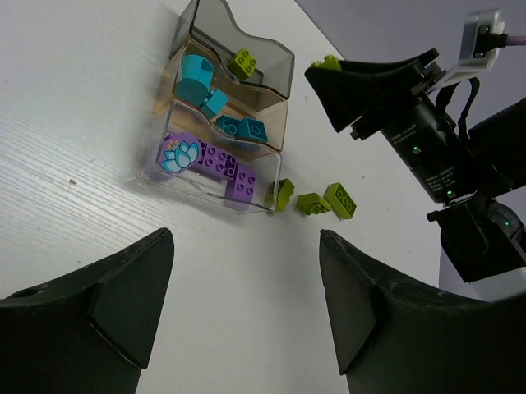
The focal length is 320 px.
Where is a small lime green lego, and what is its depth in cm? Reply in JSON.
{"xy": [337, 196], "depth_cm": 56.5}
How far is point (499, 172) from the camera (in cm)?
29.9
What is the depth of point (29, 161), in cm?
29.9
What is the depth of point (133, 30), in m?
0.38
